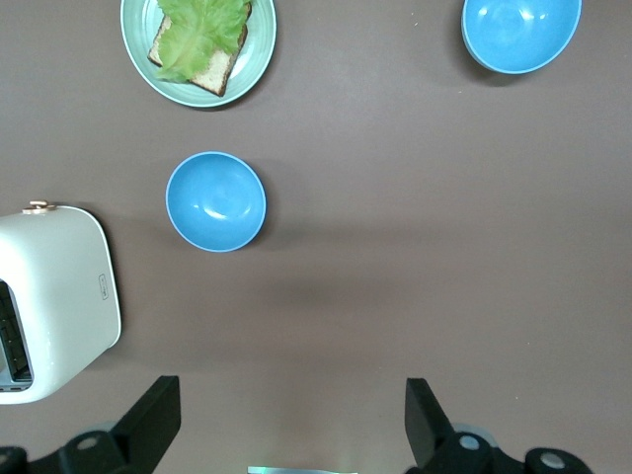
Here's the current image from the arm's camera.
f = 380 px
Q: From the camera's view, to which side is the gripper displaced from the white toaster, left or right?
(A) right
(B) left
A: A
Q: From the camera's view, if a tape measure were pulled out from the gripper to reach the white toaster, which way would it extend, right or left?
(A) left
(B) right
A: A
